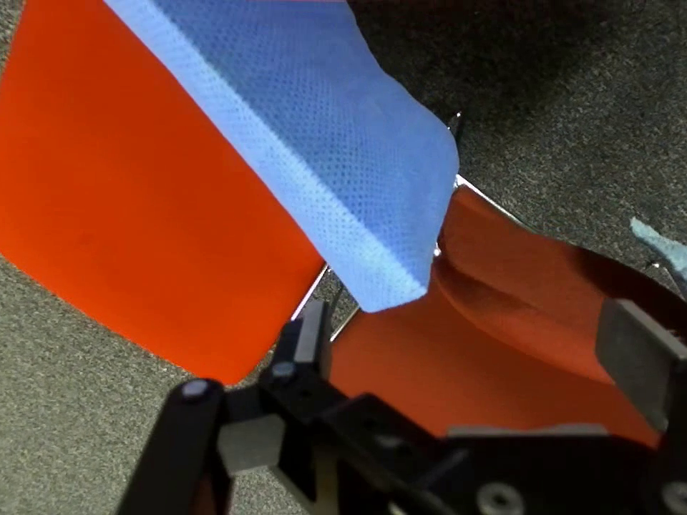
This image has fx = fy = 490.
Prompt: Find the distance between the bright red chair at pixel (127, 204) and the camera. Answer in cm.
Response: 61.2 centimetres, roughly.

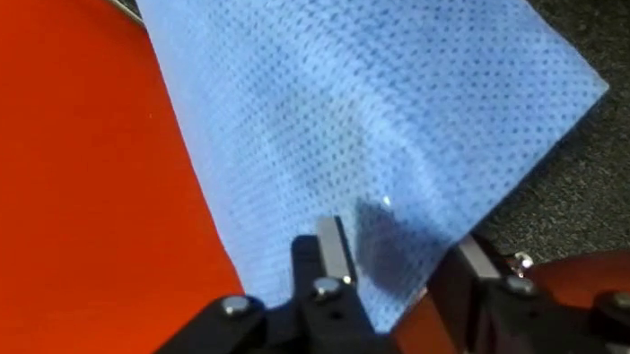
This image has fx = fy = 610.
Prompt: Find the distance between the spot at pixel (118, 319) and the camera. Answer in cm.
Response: 51.5 centimetres, roughly.

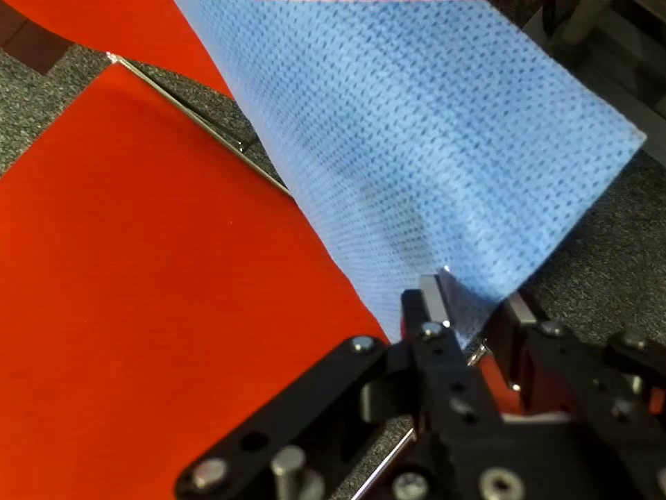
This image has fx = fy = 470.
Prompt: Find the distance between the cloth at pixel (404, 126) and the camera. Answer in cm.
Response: 15.6 centimetres, roughly.

